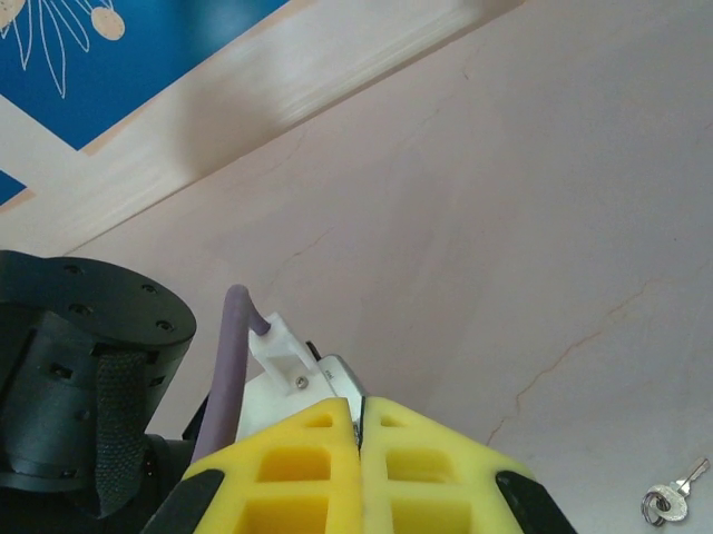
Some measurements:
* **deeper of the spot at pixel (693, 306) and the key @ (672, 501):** the spot at pixel (693, 306)
